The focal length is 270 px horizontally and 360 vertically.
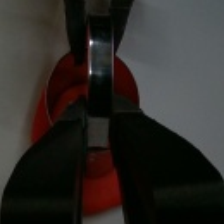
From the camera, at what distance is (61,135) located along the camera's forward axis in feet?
0.335

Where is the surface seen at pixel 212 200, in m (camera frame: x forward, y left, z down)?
(0.076, -0.026, 0.017)

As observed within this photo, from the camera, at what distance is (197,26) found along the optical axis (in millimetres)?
251

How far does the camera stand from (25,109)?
0.194 metres

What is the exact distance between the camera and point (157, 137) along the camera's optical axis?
101 mm

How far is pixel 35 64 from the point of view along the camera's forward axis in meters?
0.207

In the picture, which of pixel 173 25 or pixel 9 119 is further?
pixel 173 25

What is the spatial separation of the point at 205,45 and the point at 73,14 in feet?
0.436

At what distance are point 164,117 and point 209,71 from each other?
0.184 ft

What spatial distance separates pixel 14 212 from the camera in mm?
70

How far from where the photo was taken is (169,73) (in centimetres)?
22.9

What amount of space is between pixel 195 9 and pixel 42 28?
5.66 inches

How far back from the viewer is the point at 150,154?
9.1cm

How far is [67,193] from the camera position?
74 mm

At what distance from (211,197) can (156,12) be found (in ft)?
0.628

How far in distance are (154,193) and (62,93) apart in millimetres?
131

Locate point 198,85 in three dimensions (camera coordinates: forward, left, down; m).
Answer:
(0.230, -0.071, -0.017)

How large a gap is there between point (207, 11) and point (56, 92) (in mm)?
159

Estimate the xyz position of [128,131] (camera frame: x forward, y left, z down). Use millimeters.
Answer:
(106, -6, 6)
